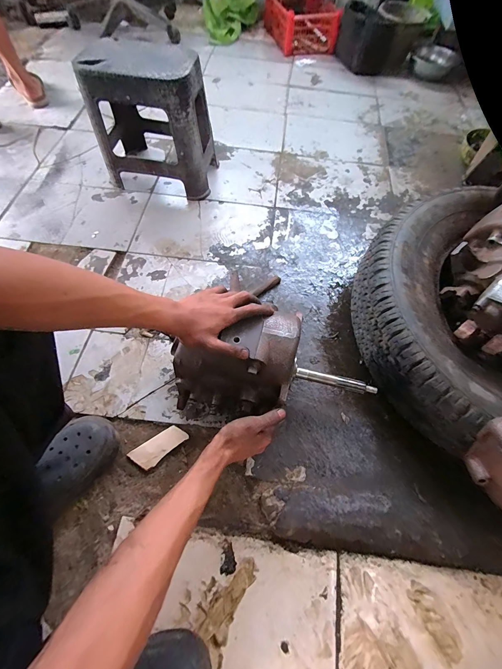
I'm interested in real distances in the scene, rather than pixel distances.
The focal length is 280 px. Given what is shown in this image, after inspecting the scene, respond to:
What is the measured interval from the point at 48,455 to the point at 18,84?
1.397 m

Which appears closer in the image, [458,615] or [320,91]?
[458,615]

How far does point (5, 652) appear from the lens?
0.297 m

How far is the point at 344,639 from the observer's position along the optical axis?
456 mm

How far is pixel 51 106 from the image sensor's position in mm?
1117

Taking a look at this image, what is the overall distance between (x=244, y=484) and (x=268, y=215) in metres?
0.745

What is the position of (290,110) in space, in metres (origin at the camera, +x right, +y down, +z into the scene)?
(0.167, -0.933, 1.150)

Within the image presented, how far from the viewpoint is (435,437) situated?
53.6 centimetres

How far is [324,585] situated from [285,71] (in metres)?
1.838

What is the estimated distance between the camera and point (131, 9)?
134.6cm

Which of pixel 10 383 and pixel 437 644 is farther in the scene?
pixel 437 644

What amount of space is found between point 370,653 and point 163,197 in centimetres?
113.8

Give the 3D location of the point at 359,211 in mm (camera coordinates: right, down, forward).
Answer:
(356, -402, 899)

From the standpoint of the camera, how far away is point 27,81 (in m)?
1.073

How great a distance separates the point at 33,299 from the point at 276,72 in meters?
1.602

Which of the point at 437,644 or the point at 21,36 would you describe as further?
the point at 21,36

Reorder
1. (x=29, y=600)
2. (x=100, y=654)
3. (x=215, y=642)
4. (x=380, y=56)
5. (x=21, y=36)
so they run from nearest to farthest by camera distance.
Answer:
(x=100, y=654) → (x=29, y=600) → (x=215, y=642) → (x=380, y=56) → (x=21, y=36)

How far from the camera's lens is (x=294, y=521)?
50.0cm

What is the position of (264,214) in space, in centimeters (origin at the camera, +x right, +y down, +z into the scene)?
(4.3, -37.6, 87.5)

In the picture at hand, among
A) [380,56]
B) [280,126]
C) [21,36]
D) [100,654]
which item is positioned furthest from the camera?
[21,36]

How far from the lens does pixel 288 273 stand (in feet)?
2.539

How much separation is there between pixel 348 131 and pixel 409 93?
42.5 centimetres

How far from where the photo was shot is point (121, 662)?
10.26 inches
